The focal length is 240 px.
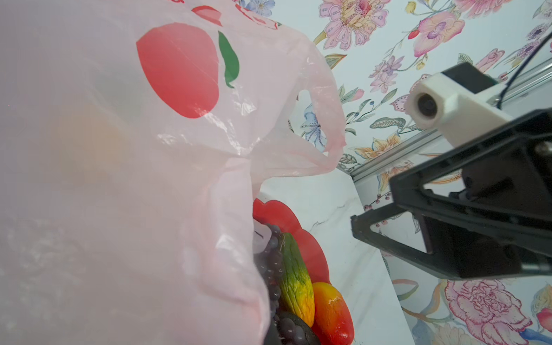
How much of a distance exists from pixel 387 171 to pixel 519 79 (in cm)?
38.3

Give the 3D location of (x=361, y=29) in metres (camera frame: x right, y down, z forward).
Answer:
(0.177, -0.281, 0.510)

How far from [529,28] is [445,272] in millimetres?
676

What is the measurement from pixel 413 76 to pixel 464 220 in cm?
61.5

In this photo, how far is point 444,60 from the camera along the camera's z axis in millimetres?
610

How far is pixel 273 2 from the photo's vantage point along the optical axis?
43.1 cm

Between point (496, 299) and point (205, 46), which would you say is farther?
point (496, 299)

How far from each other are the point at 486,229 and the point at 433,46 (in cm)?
59.6

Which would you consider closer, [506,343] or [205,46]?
[205,46]

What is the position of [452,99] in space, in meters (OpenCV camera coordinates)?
(0.131, -0.052, 0.193)

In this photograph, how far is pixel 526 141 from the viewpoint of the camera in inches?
5.20

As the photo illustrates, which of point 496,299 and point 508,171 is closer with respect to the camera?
point 508,171

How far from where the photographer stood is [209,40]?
12.0cm

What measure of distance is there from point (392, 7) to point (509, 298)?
2.149 feet

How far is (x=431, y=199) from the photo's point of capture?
13.3 centimetres

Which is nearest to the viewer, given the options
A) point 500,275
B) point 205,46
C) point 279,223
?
point 205,46

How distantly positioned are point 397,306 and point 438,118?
60.1 centimetres

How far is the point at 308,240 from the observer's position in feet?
1.375

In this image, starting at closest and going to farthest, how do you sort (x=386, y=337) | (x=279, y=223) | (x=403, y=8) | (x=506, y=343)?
(x=279, y=223) < (x=403, y=8) < (x=386, y=337) < (x=506, y=343)

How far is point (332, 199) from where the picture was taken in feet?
2.199

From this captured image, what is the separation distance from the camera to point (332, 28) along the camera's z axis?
496 millimetres

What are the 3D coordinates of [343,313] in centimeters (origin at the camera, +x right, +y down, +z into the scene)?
(9.2, 18.4, 35.1)

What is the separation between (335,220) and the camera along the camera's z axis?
632mm
